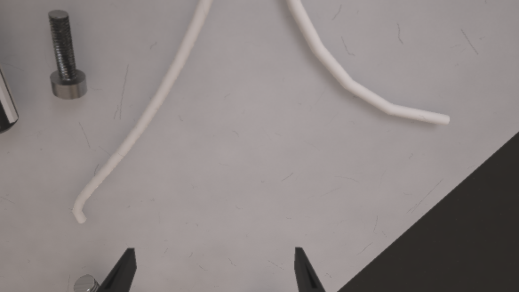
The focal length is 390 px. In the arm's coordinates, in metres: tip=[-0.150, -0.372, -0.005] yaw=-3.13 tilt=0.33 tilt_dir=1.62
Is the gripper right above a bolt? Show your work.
Bolt: pixel (67, 73)
Spot straight below the gripper: (218, 162)
Gap right in the picture ≈ -0.064 m
Gap up in the picture ≈ 0.063 m
Picture right, in the arm's axes = (cos(yaw), sin(yaw)) = (cos(-3.13), sin(-3.13)) = (-1.000, -0.012)
Picture up, in the arm's axes = (-sin(yaw), cos(yaw)) = (0.012, -1.000)
Move = gap right × picture right + gap up × picture up = -0.064 × (-1.000, -0.012) + 0.063 × (0.012, -1.000) = (0.065, -0.062) m
Target = tip + move = (-0.150, -0.372) + (0.065, -0.062) = (-0.085, -0.434) m
Distance to move = √(0.065² + (-0.062)²) = 0.090 m
Lined up (within 0.02 m)? 0.090 ≥ 0.02, so no
